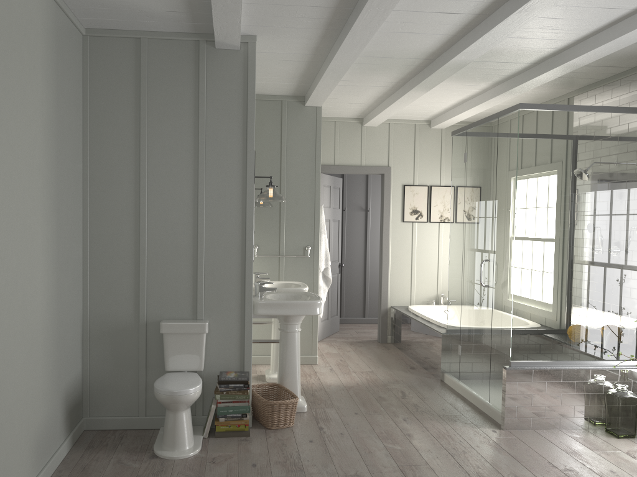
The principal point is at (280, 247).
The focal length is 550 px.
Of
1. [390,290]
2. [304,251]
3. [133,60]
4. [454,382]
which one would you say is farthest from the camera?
[390,290]

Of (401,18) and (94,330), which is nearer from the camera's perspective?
(401,18)

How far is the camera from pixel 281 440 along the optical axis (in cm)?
373

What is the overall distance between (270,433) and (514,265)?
2119mm

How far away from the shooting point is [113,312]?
12.6ft

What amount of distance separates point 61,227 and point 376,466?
2.41 meters

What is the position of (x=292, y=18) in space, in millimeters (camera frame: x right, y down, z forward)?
(78, -1456, 3493)

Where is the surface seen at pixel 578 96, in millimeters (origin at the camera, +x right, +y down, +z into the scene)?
(2815, -1422, 5187)

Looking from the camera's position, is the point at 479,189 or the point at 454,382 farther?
the point at 454,382

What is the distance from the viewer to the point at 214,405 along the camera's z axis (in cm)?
374

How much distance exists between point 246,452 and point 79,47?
2.88 m

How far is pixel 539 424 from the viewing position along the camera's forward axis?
4.00 metres

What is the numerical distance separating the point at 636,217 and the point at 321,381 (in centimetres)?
290

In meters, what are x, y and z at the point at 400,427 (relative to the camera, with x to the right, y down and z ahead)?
(0.88, 1.32, 4.02)

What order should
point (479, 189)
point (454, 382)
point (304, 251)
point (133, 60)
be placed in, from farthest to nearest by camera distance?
point (304, 251) > point (454, 382) > point (479, 189) > point (133, 60)

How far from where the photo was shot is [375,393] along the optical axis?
481cm

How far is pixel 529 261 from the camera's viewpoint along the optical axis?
398cm

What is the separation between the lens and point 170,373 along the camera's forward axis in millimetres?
3759

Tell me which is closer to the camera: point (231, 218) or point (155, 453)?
point (155, 453)

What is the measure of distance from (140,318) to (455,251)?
288cm

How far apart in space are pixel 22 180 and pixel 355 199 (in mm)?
5896

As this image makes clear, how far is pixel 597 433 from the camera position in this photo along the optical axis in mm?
3946

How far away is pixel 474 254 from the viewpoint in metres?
4.63
